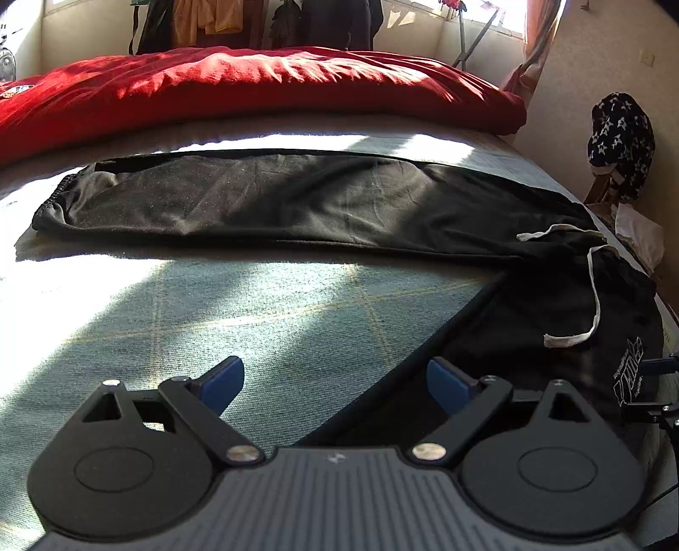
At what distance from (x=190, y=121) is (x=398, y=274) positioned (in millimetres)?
469

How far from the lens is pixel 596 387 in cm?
22.2

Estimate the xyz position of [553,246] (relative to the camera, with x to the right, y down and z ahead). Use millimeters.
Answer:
(270, -49, 326)

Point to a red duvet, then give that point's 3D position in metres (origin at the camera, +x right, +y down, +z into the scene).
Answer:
[254, 85], at (-0.148, -0.361, 0.475)

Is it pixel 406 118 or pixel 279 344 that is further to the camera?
pixel 406 118

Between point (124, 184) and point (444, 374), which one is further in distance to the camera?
point (124, 184)

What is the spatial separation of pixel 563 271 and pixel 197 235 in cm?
41.7

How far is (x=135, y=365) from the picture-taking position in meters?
0.177

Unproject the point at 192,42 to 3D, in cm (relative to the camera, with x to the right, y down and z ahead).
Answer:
(-71.1, -119.8, 109.5)

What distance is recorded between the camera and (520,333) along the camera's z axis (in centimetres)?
24.8

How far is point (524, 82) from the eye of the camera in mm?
1438

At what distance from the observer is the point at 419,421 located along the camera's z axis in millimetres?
184

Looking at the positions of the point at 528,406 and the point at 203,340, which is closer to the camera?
the point at 528,406

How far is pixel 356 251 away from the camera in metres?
0.289

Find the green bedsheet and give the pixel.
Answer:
(211, 313)

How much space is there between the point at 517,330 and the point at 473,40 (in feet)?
8.286

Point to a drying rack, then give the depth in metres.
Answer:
(462,35), 1.741 metres

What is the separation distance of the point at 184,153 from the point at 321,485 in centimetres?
44.9

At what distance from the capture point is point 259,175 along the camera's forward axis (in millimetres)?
364

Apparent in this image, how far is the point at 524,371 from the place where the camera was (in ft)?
0.736
